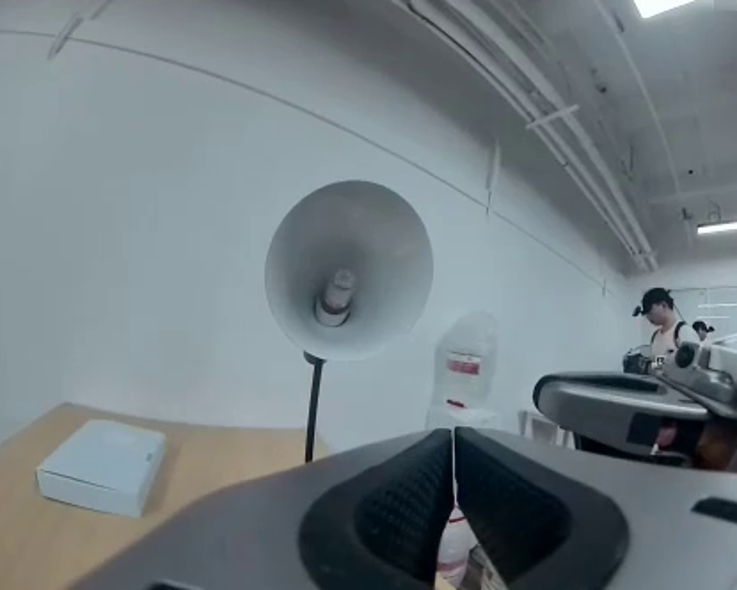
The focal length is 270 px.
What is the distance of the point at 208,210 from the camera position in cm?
101.1

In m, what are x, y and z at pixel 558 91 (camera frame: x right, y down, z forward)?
(1.229, -1.470, 1.281)

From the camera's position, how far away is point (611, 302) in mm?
2746

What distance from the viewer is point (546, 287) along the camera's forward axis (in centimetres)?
194.5

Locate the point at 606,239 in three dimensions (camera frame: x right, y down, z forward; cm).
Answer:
(328.7, -82.0, 276.1)

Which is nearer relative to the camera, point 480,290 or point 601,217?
point 480,290

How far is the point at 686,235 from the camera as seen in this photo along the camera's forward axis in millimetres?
2199

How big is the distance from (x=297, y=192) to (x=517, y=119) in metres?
2.134

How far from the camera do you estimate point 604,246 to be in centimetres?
271.3

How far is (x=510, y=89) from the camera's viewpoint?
4.114ft

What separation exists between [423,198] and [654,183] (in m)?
3.807

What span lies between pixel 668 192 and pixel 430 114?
364.5 centimetres

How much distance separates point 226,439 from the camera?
34.45 inches

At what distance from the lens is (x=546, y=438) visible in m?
1.869

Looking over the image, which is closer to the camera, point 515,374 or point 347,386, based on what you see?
point 347,386

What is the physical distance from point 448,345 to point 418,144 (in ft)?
3.848

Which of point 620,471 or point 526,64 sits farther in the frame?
point 526,64
